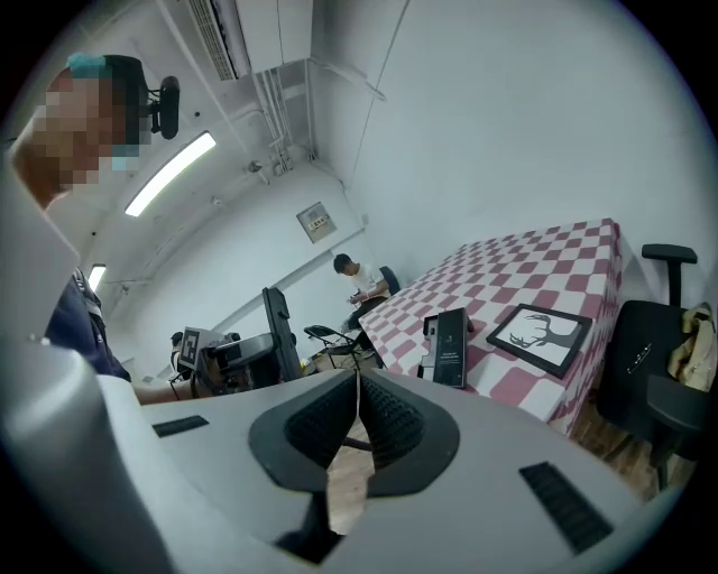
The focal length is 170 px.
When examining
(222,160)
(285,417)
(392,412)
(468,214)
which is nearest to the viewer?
(285,417)

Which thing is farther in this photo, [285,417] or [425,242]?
[425,242]

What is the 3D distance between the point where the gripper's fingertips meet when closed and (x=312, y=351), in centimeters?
297.6

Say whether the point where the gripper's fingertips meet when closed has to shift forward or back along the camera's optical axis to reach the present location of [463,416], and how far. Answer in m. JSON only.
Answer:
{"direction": "back", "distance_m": 0.058}

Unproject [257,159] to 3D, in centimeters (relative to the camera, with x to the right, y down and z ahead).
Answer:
(-151.4, -186.7, 197.0)

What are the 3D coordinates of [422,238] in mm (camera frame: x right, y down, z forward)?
(657, -479, 1661)

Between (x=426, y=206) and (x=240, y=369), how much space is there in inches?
61.87

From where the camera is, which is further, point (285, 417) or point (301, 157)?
point (301, 157)

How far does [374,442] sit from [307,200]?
121.40 inches

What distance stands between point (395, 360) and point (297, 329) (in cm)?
251.4

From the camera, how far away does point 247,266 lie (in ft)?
8.19

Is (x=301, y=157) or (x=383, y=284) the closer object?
(x=383, y=284)

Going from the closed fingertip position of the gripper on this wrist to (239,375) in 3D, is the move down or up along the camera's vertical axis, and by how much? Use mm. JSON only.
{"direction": "down", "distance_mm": 96}

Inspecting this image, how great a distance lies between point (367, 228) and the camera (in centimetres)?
274.9

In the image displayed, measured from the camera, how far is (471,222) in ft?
3.34

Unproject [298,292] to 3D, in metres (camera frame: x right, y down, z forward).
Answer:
(-0.978, 0.125, 2.680)

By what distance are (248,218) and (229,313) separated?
5.410 feet

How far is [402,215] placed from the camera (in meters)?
1.74

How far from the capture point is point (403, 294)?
1.05 meters

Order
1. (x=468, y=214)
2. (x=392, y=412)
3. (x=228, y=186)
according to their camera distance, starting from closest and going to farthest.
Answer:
1. (x=392, y=412)
2. (x=468, y=214)
3. (x=228, y=186)

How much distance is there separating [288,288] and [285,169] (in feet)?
6.79

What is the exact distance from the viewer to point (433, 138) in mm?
838

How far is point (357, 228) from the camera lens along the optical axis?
278.7 centimetres

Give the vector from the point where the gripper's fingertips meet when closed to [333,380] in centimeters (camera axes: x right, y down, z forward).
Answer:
(-0.8, 0.6, -1.1)

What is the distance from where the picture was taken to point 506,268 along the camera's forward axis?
1.834ft

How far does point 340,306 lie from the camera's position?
9.208 ft

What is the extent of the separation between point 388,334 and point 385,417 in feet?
2.11
